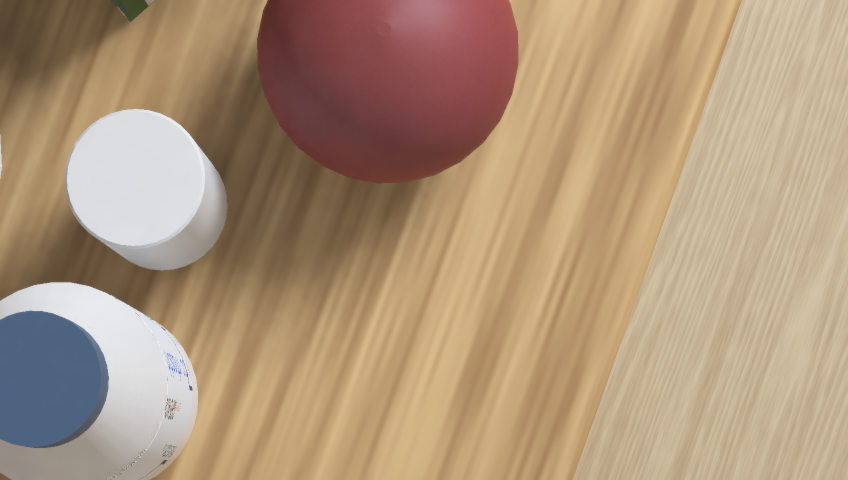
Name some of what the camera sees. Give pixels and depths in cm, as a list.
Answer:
- ball (388, 80): 64.8 cm

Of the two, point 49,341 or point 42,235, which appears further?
point 42,235

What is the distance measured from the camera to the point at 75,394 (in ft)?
1.924

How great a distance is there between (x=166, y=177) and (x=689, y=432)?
90.0 cm

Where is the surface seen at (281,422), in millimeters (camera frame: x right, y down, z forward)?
(-38, 48, 705)

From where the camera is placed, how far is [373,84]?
64.8cm

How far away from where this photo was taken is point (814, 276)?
4.994 feet

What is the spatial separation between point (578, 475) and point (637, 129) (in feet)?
2.690

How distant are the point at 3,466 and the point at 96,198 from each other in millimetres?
72

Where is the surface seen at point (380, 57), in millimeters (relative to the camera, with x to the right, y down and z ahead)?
(-11, -44, 647)

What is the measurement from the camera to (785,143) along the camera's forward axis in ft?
5.019

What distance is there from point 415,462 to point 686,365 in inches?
32.66

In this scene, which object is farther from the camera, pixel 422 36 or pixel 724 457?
pixel 724 457

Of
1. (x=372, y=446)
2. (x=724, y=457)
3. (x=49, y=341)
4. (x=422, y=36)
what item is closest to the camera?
(x=49, y=341)

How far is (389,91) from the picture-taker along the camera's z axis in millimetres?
649

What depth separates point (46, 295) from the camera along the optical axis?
618 mm

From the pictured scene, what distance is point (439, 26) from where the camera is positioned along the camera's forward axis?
649 mm

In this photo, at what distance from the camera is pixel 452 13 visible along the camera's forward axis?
652 mm
